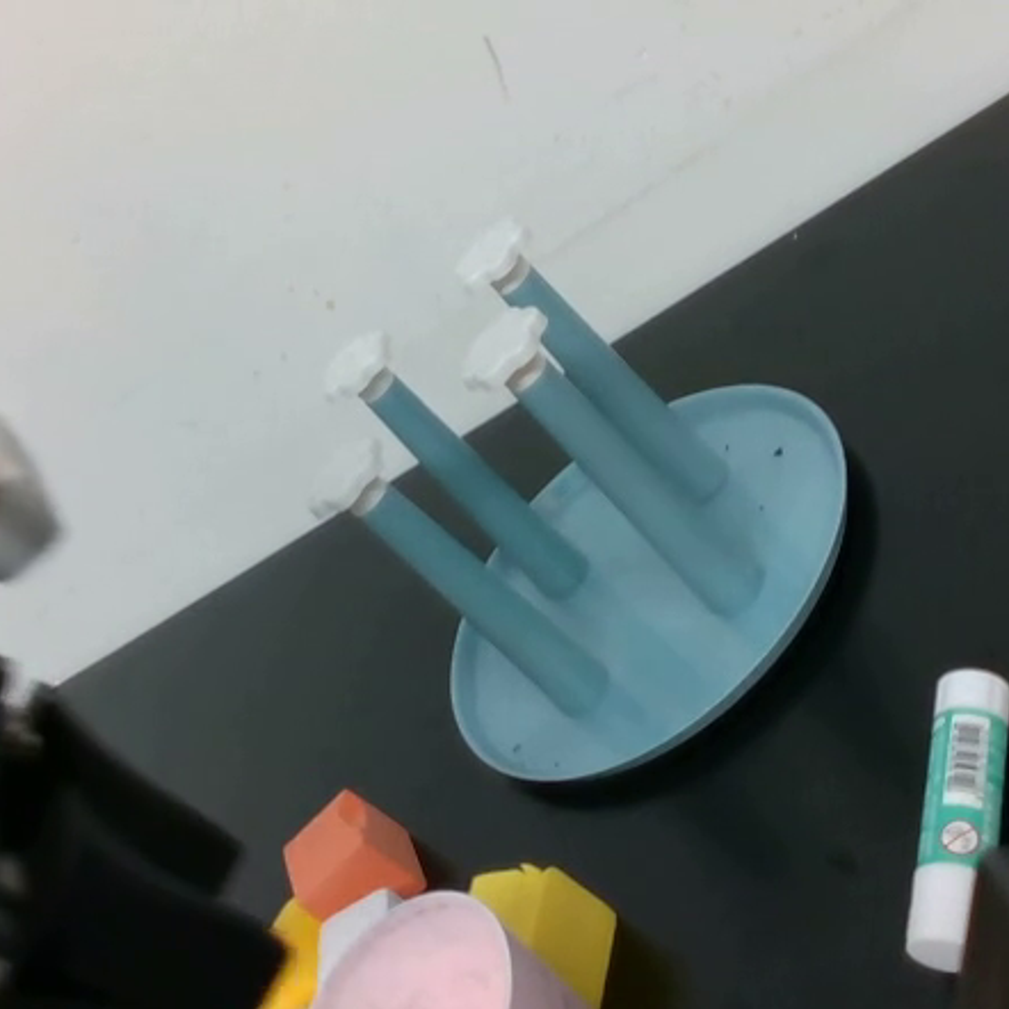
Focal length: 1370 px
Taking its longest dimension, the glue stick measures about 8.0 cm.
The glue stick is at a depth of 35.9 cm.
